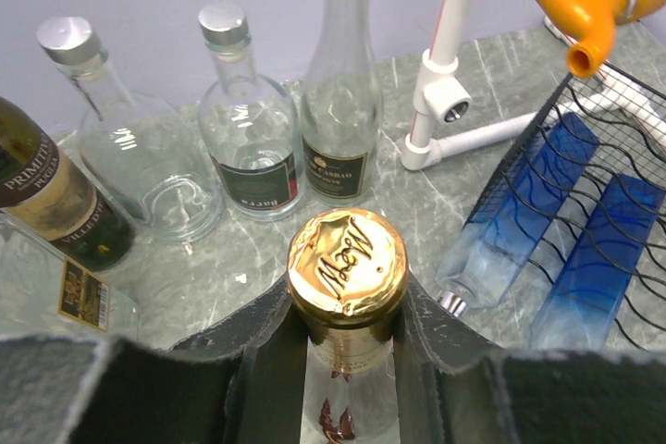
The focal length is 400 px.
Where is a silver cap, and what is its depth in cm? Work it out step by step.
Location: (69, 42)
Endpoints: (47, 53), (90, 25)
Span in the image = sqrt((90 - 47)^2 + (53 - 25)^2) = 51 px
True span: about 3.2 cm
Depth = focal length * true span / span in the image = 400 * 3.2 / 51 = 25.1 cm
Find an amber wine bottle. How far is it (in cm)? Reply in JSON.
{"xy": [37, 187], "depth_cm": 30.3}
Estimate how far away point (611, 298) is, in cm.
37.9
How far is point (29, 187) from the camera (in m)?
0.298
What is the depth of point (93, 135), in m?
0.325
